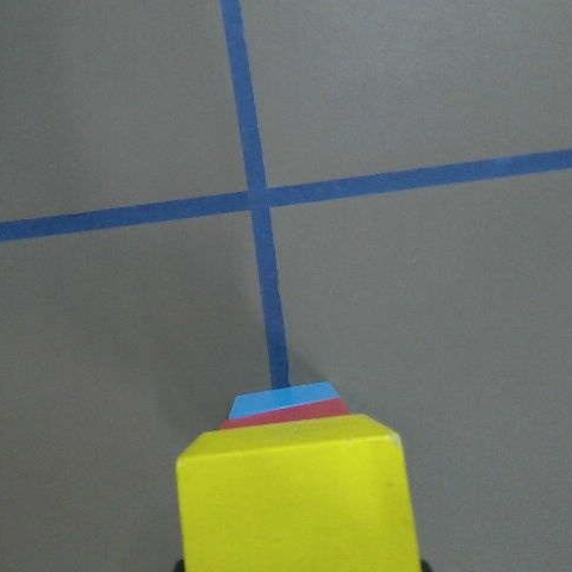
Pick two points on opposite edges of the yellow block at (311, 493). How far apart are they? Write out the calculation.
Actual size ≈ 5.5 cm
Edge pixels: (179, 493), (409, 493)
Size in the image = 409 − 179 = 230 px
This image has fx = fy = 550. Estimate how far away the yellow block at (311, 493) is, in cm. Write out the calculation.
Depth = focal length × actual size / size in the image = 550 × 5.5 / 230 = 13.2 cm
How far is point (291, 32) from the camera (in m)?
0.286
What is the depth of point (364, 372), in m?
0.283
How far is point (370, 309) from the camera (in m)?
0.283
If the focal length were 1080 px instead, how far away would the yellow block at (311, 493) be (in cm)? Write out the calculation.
Depth = focal length × actual size / size in the image = 1080 × 5.5 / 230 = 25.8 cm
